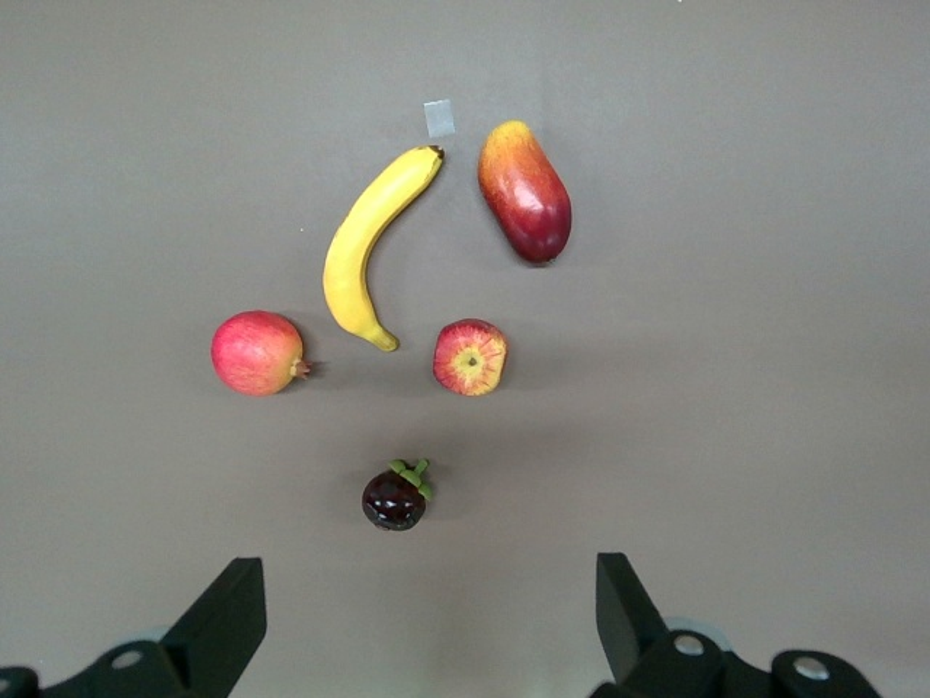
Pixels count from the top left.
Keeping the red fruit at x=256, y=352 where it is, which way must the small white tag at x=441, y=124 be moved to reach it, right or left? -> left
what side of the gripper is the elongated red-yellow fruit at x=525, y=192 on, horizontally speaking, in this image? -> right
To bring the banana at x=409, y=175 into line with the stationary gripper, toward which side of the picture should it be moved? -> right
which way does the banana at x=409, y=175 move in the image to get to the red fruit at x=256, y=352, up or down? -> down
Image question: is the elongated red-yellow fruit at x=525, y=192 up or down from the red fruit at x=256, y=352? -> up
Which vertical direction in the image takes the gripper away from the small white tag at x=441, y=124, down or up? -> down
